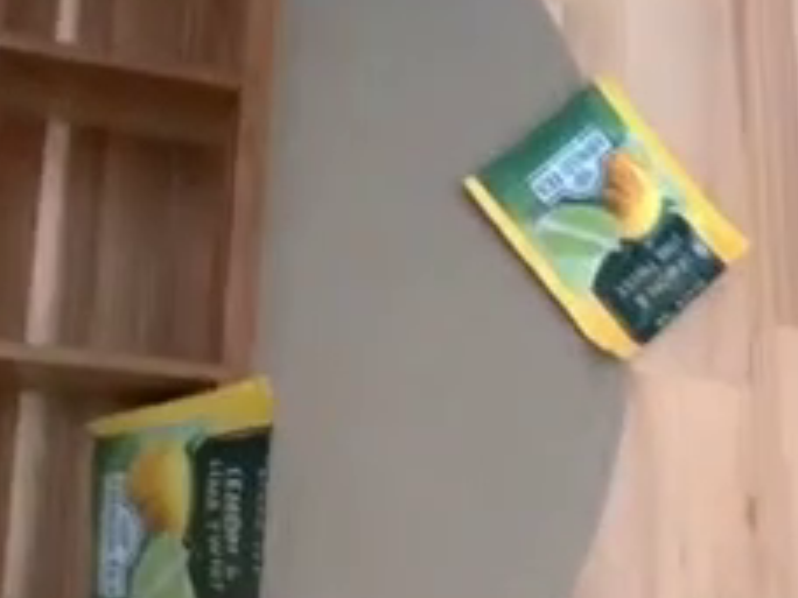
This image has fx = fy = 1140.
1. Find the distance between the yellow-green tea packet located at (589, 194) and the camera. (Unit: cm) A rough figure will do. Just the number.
36
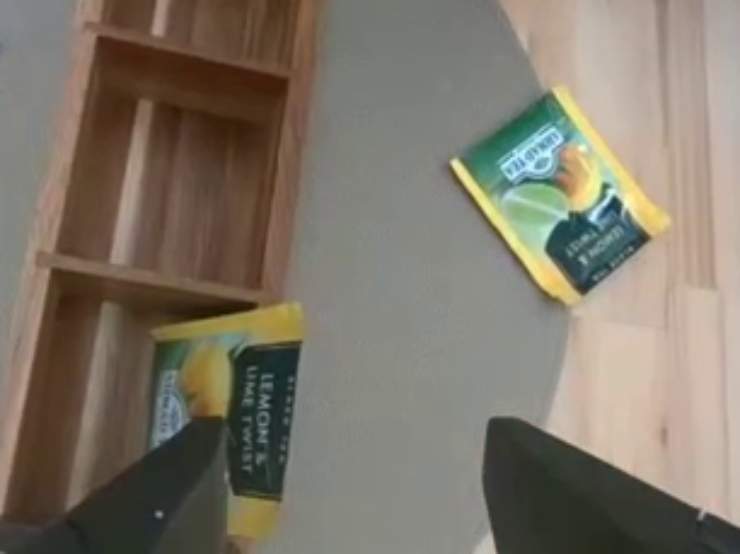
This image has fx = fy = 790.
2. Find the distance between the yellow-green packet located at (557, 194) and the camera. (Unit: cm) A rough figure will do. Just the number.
32
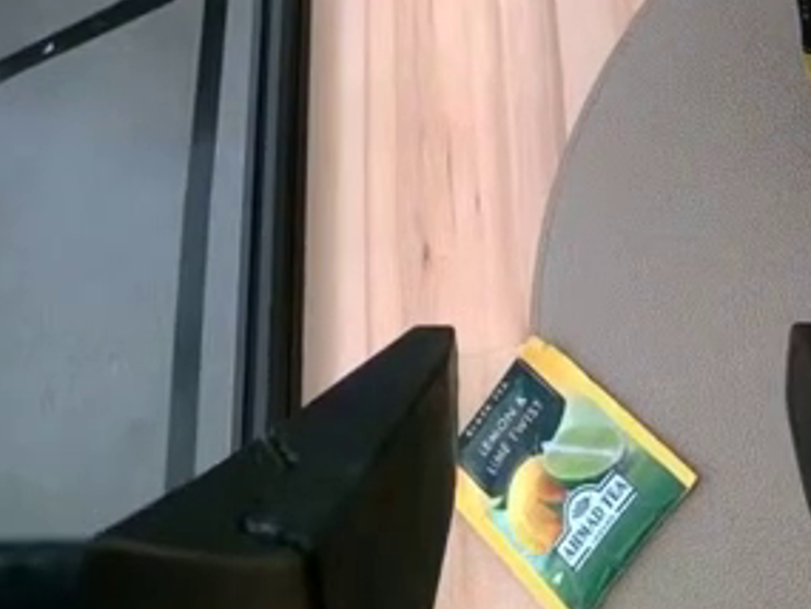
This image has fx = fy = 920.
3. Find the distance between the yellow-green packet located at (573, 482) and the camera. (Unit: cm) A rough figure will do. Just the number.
30
